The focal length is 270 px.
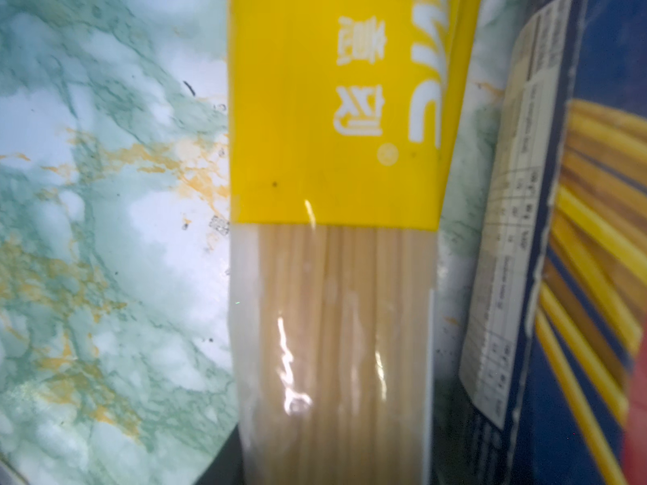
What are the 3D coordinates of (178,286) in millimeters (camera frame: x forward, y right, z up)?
(116, -60, -17)

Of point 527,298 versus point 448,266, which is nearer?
point 527,298

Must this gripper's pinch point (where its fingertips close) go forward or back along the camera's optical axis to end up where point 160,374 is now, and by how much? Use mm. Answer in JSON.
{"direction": "forward", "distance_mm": 25}

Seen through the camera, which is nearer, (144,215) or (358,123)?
(358,123)

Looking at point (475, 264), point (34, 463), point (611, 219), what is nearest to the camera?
point (611, 219)

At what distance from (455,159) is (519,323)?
0.052 meters

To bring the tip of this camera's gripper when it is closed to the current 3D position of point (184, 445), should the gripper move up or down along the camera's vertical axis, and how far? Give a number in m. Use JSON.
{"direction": "down", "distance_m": 0.034}

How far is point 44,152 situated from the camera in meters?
0.123

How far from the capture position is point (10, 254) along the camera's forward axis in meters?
0.131

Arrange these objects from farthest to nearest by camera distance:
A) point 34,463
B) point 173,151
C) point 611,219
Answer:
point 34,463
point 173,151
point 611,219

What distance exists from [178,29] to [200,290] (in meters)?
0.099

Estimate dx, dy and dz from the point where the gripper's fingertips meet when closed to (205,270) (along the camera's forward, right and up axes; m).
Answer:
(0.017, -0.050, 0.038)

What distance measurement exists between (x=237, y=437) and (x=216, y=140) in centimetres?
9.4

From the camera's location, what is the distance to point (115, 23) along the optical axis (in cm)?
11.2

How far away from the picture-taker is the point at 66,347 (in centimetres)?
12.9

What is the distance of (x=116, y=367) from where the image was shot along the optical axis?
0.125 meters

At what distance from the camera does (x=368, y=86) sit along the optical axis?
2.36 inches

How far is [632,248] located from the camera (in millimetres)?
51

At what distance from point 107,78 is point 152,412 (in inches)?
5.33

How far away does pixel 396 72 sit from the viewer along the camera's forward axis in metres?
0.060

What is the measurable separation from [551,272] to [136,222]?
14.3cm

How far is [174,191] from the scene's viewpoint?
0.371 ft

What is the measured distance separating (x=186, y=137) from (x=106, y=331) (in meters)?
0.088

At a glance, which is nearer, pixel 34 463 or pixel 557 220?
pixel 557 220

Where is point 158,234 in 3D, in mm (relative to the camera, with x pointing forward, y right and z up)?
(116, -69, 4)

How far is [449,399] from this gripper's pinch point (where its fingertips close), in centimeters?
4.3

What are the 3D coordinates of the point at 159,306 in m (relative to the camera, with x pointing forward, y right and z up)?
(0.118, -0.069, -0.025)
